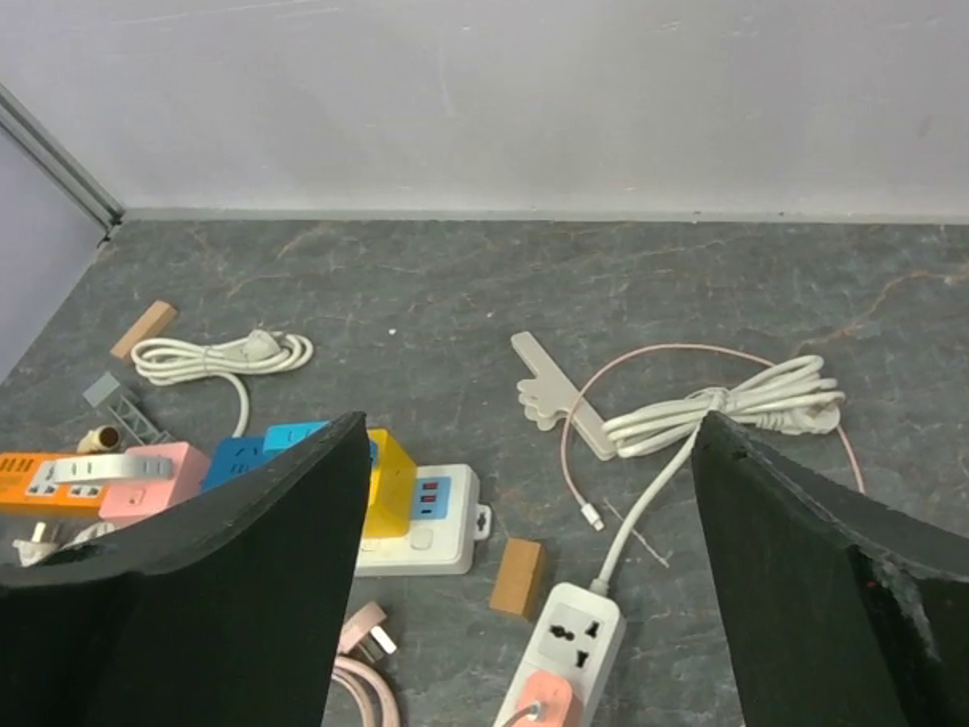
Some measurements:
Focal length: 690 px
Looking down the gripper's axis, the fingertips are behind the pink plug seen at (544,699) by 0.8 centimeters.
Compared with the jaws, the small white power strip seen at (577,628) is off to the right.
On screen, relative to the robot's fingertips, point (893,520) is lower.
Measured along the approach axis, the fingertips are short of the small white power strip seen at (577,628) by 5.7 centimeters.
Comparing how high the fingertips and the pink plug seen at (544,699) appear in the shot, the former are higher.
